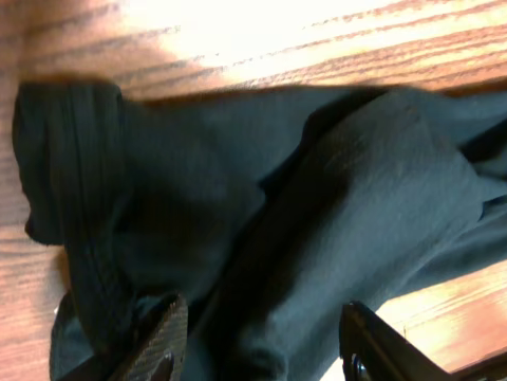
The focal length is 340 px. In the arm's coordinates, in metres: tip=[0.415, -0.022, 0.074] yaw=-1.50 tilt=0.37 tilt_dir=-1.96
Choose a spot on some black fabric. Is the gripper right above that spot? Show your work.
Black fabric: pixel (282, 202)
Spot straight below the gripper: (220, 200)
Error right in the picture ≈ 0.026 m
Error up in the picture ≈ -0.005 m
Picture right, in the arm's axes = (cos(yaw), sin(yaw)) = (cos(-1.50), sin(-1.50)) = (0.071, -0.997)
Picture up, in the arm's axes = (-sin(yaw), cos(yaw)) = (0.997, 0.071)
Move = error right × picture right + error up × picture up = 0.026 × (0.071, -0.997) + (-0.005) × (0.997, 0.071) = (-0.003, -0.026) m
Target = tip + move = (0.415, -0.022) + (-0.003, -0.026) = (0.412, -0.048) m
Distance to move = √((-0.003)² + (-0.026)²) = 0.026 m
Lined up (within 0.02 m)? 0.026 ≥ 0.02, so no
